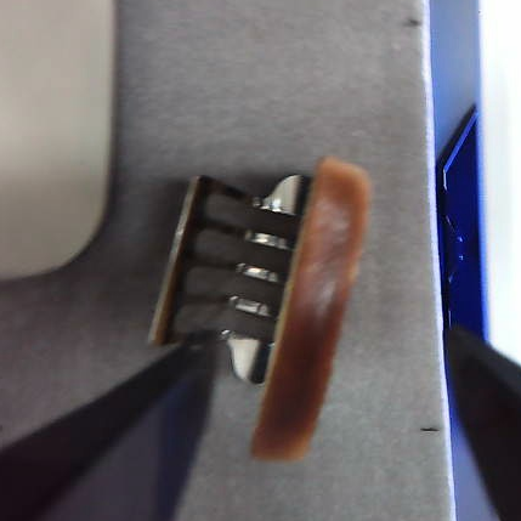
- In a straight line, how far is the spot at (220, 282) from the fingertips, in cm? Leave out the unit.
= 19.8
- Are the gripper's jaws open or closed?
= The jaws are open, with a wide gap between them.
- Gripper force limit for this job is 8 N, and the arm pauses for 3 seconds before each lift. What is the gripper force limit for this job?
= The gripper force limit is 8 N.
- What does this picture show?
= A small metal frame with several crossbars and a glossy brown strip along one side sits on a grey surface, with a pale rounded object at the upper left, something blue at the right, and dark blurry gripper fingers at the bottom corners.
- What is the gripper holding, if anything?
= Nothing
